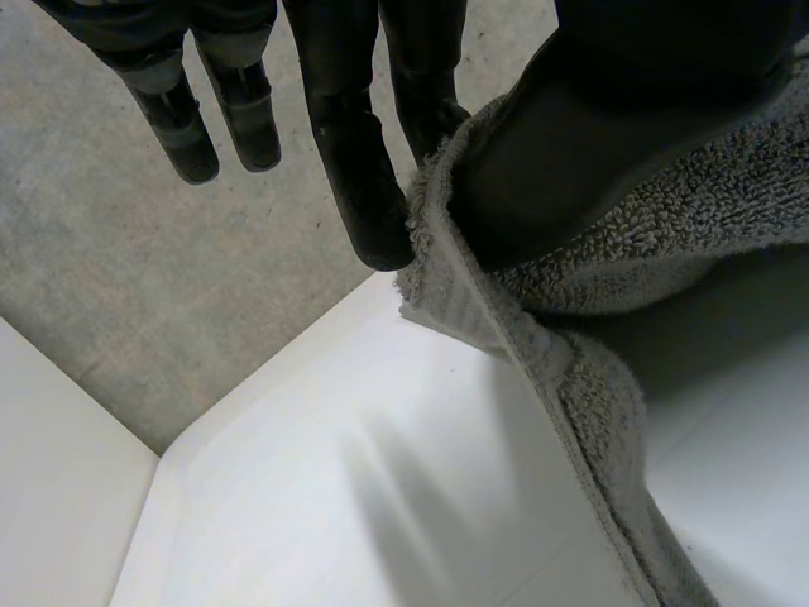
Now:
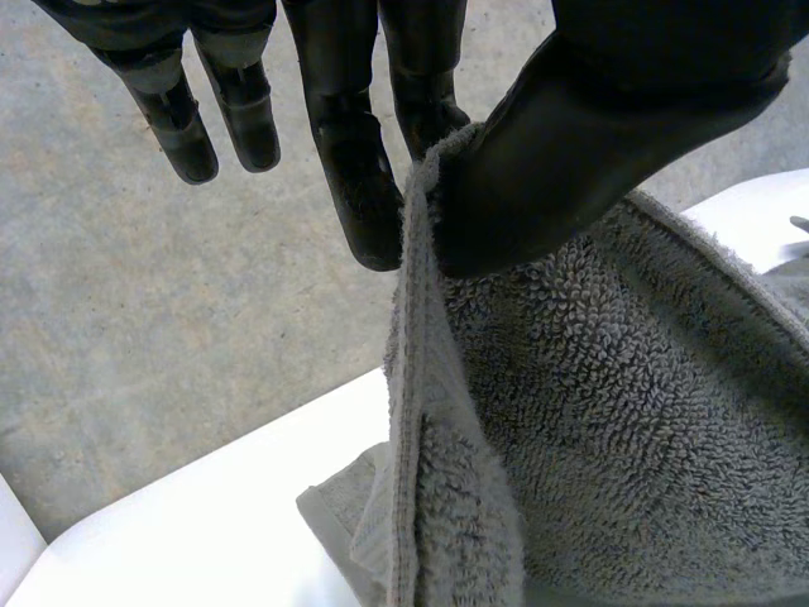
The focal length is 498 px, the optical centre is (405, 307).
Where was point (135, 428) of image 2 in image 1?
[204, 342]
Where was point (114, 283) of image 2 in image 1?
[143, 207]
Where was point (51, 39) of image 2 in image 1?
out of view
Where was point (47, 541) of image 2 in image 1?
[159, 455]
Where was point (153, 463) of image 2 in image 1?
[230, 371]
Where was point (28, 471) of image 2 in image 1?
[122, 399]
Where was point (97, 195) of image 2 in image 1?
[99, 119]
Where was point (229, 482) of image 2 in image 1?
[307, 364]
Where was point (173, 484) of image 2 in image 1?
[255, 383]
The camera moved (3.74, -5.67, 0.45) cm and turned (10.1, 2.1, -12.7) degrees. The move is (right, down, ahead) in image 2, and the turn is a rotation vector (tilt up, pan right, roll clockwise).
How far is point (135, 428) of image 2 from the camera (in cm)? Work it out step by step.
In image 1: (204, 342)
Lens distortion: small
Without the rotation = (204, 342) rotated by (-10.1, -2.1, 12.7) degrees = (165, 383)
Parallax in y = 383 - 428 = -45 px
Pixels from centre = 383 - 307 = 76 px
Depth = (focal length × move down - pixels from centre × move ahead) / parallax = (498 × (-5.67) - 76 × 0.45) / (-45) = (-2823.66 - 34.2) / (-45) = -2857.86 / (-45) = 63.5 cm
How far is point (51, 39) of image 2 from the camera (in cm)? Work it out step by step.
In image 1: out of view, so can't triangulate
Estimated depth ≈ 56.7 cm
